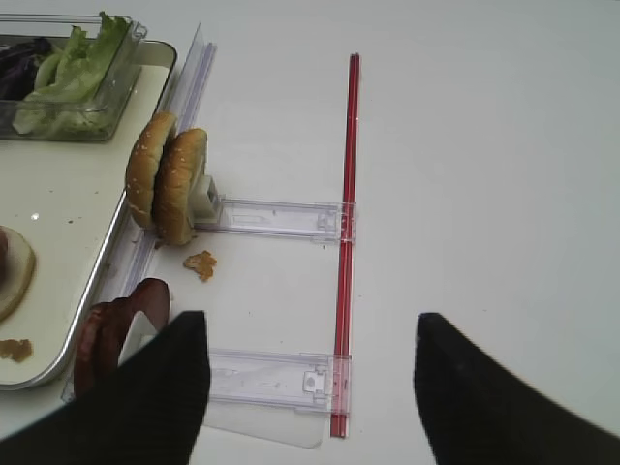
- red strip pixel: (347, 193)
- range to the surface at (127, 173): 329 millimeters
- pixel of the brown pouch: not in frame
